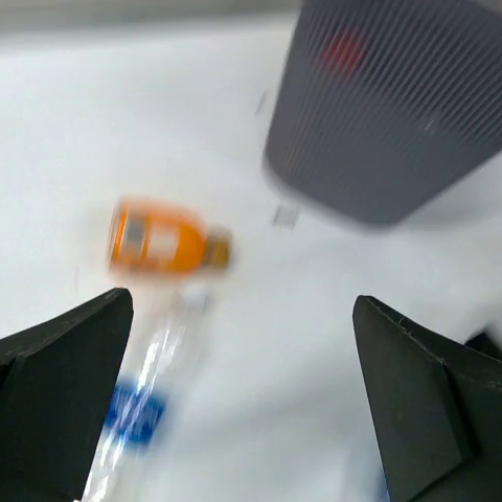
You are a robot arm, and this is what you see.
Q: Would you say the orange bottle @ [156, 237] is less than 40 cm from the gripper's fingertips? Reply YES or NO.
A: YES
